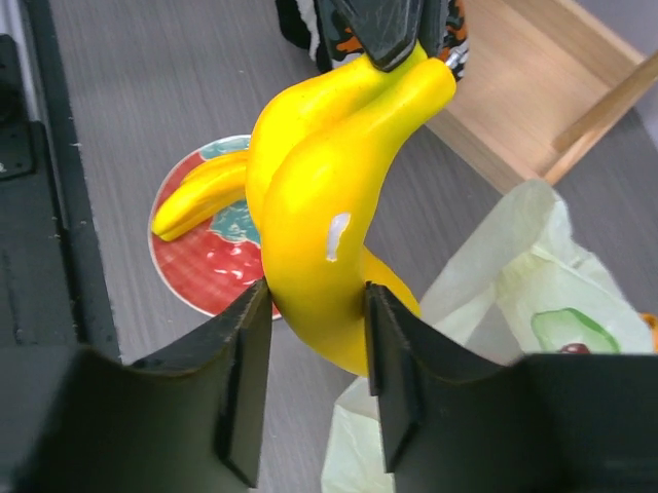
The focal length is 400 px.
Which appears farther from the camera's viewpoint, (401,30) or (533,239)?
(533,239)

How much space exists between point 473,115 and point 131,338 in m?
0.488

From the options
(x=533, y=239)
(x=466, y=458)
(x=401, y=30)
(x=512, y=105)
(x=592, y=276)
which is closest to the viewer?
(x=466, y=458)

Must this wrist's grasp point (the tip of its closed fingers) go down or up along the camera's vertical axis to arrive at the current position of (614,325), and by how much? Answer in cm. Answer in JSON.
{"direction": "down", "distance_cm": 2.6}

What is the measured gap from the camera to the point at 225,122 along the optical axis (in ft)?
1.649

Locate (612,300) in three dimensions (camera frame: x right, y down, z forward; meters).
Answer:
(0.155, 0.030, 0.219)

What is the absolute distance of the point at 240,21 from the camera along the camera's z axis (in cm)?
53.9

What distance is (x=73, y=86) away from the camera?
50.9 cm

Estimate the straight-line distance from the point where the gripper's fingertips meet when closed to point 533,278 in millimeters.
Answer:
129

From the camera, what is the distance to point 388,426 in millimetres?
96

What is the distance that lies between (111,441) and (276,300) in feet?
0.321

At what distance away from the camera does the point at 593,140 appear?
1.495ft

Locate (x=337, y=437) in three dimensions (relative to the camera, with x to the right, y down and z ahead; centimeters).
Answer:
(0.5, 13.9, 29.2)

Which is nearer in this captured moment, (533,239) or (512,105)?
(533,239)

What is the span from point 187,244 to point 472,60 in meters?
0.435

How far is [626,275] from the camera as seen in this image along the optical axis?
473 millimetres

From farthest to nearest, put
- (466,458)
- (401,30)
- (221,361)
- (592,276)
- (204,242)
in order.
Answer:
(204,242)
(592,276)
(401,30)
(221,361)
(466,458)

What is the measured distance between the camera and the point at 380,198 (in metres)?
0.485

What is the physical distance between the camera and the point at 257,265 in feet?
1.472

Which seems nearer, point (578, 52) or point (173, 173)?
point (173, 173)

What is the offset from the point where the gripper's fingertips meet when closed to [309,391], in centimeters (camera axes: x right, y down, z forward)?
(-1.9, 13.9, 28.2)

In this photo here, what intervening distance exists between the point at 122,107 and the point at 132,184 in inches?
4.21

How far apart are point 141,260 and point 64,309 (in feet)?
0.319

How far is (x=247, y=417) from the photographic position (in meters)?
0.092

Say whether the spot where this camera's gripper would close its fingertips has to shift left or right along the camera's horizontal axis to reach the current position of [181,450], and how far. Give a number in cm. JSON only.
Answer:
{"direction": "left", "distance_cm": 2.0}

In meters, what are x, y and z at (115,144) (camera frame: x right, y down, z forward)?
(-0.265, -0.125, 0.492)

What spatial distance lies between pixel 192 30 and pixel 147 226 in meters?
0.276
